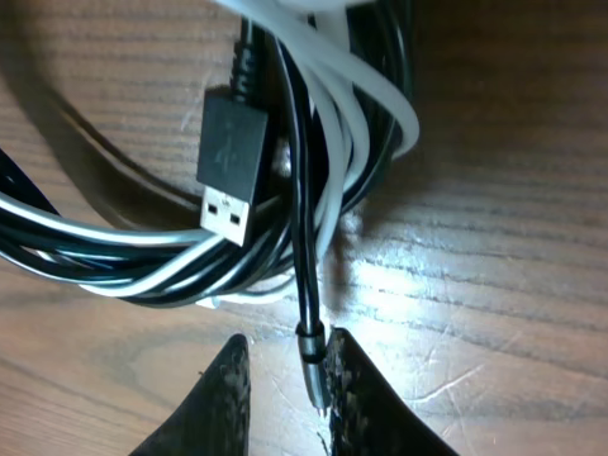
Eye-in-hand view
1. depth from camera for point (58, 327)
Roughly is fine.
Roughly 162 mm.
2. depth from camera for point (223, 208)
Roughly is fine.
Roughly 90 mm.
3. depth from camera for point (570, 428)
Roughly is fine.
Roughly 125 mm.
4. depth from camera for point (214, 29)
Roughly is fine.
Roughly 87 mm.
5. depth from camera for point (8, 150)
Roughly is fine.
Roughly 118 mm.
6. depth from camera for point (0, 114)
Roughly is fine.
Roughly 111 mm.
